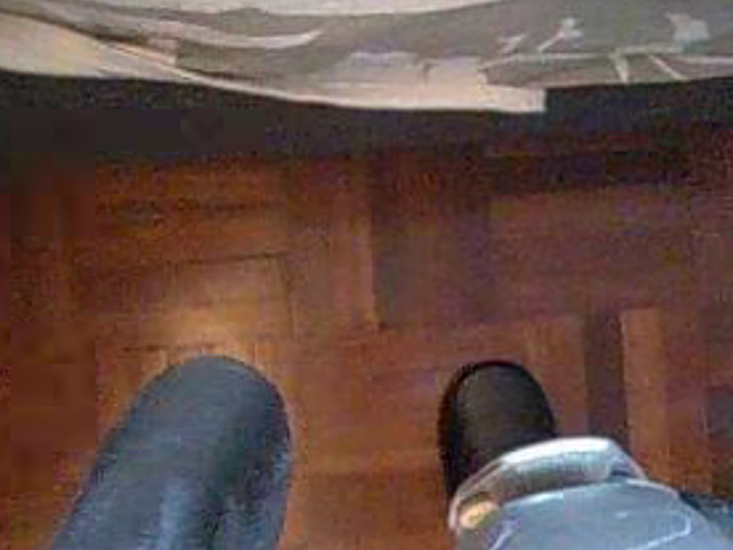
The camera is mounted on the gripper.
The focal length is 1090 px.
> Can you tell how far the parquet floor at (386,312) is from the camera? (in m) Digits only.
0.67
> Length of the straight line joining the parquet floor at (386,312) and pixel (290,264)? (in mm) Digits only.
66
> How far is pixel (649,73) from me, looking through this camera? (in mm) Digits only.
453
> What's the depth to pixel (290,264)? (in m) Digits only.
0.67
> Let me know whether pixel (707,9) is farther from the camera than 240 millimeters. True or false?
true
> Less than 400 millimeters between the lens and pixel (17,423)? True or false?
false
